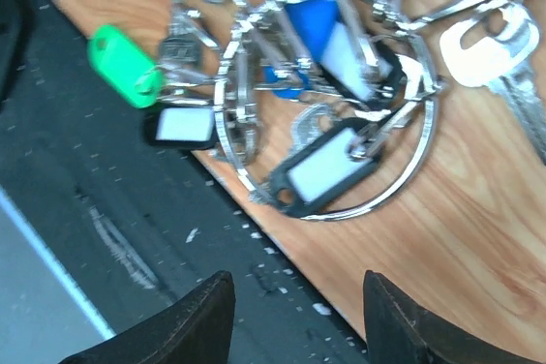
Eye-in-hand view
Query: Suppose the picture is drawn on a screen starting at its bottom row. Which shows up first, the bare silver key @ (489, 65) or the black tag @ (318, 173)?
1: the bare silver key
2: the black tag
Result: 2: the black tag
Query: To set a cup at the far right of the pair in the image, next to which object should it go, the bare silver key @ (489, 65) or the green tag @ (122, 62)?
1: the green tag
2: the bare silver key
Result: 2: the bare silver key
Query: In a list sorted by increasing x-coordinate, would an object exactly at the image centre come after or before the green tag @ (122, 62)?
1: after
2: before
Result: 1: after
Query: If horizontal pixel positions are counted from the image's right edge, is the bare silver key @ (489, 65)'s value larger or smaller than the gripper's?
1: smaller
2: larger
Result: 1: smaller
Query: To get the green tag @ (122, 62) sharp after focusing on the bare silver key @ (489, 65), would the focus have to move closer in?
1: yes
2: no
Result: 2: no
